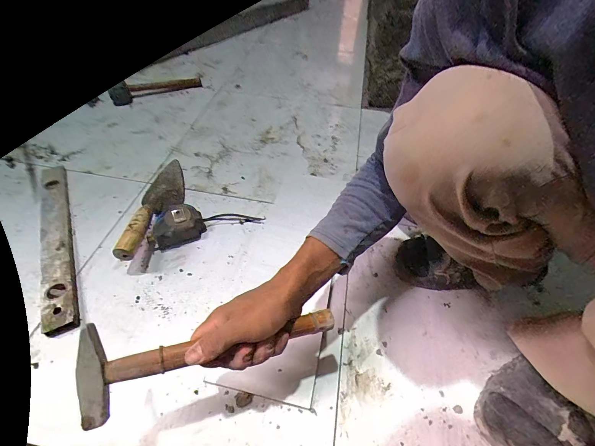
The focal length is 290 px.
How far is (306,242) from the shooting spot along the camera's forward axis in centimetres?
38.4

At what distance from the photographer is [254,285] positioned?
0.56 metres

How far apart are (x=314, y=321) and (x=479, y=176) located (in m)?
0.25

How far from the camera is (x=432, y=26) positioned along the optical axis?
0.782 ft

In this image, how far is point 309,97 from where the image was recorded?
1.02 m

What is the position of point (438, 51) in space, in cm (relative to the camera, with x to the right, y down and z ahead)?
(11.7, -14.3, 24.5)

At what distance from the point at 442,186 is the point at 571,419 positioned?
41.4cm

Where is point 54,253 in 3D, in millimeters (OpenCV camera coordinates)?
(-466, 59, 565)

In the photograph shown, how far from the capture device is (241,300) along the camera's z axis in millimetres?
340

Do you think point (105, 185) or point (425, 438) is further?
point (105, 185)

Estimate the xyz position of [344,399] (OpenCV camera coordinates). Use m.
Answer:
(0.070, 0.264, 0.438)

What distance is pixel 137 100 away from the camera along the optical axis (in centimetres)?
103.9

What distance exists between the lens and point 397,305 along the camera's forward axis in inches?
21.16

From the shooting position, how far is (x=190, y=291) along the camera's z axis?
54.4 cm

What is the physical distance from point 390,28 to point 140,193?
0.85 m

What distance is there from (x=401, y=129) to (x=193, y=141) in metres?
0.77

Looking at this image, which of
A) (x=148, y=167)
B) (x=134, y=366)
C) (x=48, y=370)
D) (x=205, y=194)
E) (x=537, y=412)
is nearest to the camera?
(x=134, y=366)

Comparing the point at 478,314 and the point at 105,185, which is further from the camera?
the point at 105,185

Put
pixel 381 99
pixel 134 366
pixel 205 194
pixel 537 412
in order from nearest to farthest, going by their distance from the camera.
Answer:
pixel 134 366 < pixel 537 412 < pixel 205 194 < pixel 381 99

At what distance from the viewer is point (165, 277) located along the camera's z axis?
563 mm

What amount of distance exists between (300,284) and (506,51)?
0.921ft

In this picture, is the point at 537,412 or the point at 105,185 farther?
the point at 105,185

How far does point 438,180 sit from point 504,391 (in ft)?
1.26
